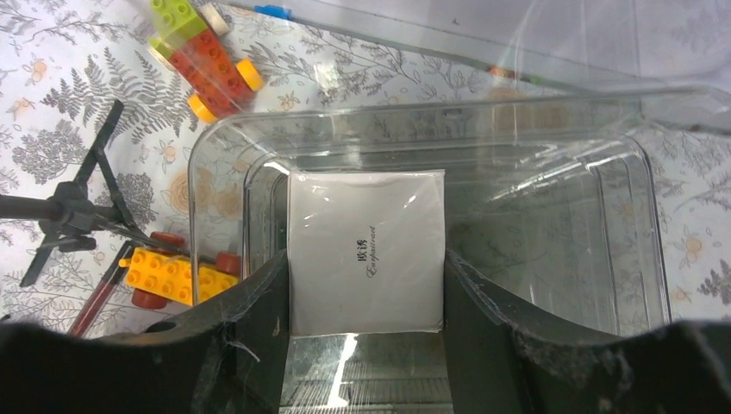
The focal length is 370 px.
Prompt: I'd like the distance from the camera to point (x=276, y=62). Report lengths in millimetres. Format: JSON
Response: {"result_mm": 339}

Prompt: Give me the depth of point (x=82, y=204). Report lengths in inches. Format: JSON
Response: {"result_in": 10.8}

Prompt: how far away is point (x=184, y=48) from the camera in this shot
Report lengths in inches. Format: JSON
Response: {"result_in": 12.1}

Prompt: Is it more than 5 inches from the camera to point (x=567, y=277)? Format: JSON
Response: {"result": true}

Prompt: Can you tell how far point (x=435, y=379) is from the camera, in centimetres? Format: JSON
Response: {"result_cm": 29.9}

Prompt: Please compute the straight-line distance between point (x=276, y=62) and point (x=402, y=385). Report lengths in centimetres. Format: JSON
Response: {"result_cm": 29.9}

